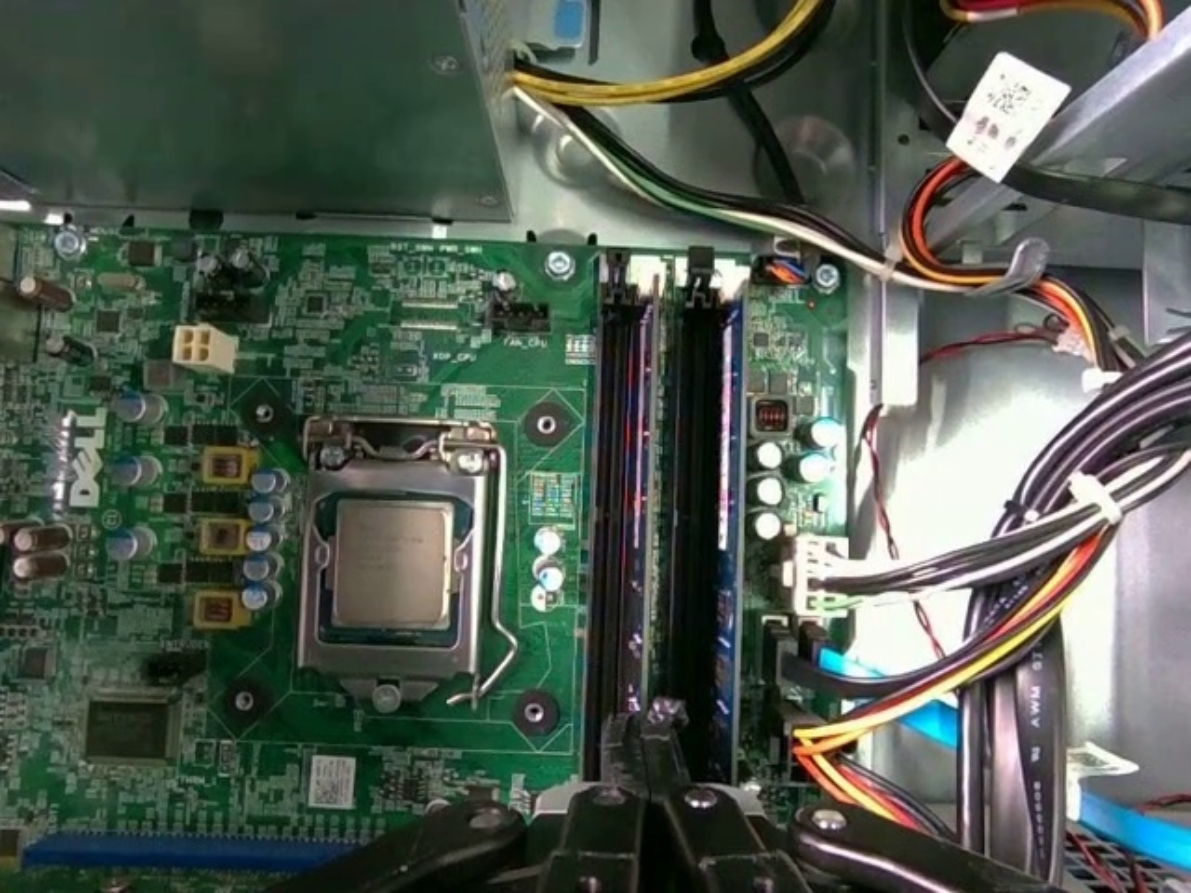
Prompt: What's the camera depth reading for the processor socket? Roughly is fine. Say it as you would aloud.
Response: one hundred eighty-seven millimetres

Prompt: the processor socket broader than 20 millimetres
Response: yes

